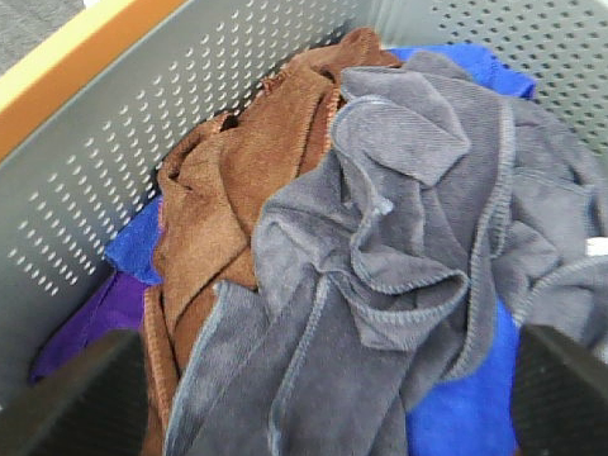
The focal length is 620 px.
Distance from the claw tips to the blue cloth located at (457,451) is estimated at 20 centimeters.
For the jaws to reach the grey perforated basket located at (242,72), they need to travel 4 centimeters left, 2 centimeters up and 25 centimeters forward.
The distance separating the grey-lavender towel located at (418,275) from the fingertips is 20 centimeters.
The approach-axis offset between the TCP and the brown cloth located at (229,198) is 21 centimeters.
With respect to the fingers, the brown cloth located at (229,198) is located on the left.
